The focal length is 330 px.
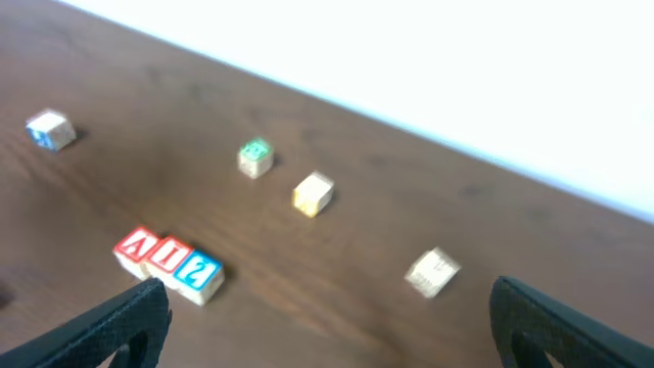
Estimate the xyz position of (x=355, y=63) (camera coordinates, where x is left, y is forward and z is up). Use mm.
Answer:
(-49, 523, 187)

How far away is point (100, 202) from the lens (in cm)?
35.6

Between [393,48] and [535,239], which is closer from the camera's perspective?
[535,239]

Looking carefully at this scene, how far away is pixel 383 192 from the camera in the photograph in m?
0.423

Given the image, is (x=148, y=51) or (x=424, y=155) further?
(x=148, y=51)

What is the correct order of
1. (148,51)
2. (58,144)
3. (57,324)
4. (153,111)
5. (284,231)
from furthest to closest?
(148,51) > (153,111) > (58,144) > (284,231) > (57,324)

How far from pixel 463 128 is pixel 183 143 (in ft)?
1.341

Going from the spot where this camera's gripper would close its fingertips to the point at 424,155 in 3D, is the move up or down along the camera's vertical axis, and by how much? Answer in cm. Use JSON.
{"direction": "up", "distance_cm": 7.4}

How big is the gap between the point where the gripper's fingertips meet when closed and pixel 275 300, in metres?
0.231

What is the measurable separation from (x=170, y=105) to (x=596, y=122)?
1.929 feet

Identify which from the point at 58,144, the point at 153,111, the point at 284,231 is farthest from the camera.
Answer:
the point at 153,111

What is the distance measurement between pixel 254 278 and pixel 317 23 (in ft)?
1.286

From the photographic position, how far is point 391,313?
12.42 inches

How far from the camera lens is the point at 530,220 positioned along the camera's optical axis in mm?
424

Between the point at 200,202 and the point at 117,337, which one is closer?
the point at 117,337

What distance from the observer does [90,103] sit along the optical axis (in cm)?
46.6

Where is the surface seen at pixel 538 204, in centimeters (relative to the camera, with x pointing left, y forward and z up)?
(-29.0, 44.6, -3.0)

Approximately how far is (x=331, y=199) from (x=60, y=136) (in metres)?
0.331

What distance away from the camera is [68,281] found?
0.295 meters

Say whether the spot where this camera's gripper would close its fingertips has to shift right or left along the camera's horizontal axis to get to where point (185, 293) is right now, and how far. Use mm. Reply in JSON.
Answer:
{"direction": "left", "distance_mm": 122}

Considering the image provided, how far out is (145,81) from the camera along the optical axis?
1.708 ft

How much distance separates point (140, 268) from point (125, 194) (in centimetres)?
12.0

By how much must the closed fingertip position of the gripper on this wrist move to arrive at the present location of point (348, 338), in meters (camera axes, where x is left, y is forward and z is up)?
(-0.022, 0.199, -0.104)

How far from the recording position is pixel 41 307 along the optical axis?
0.911 feet

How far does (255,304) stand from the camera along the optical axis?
305 mm

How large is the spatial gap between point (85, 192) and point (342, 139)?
324 mm

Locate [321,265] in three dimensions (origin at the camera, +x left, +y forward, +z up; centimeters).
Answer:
(0.3, 34.1, -8.5)
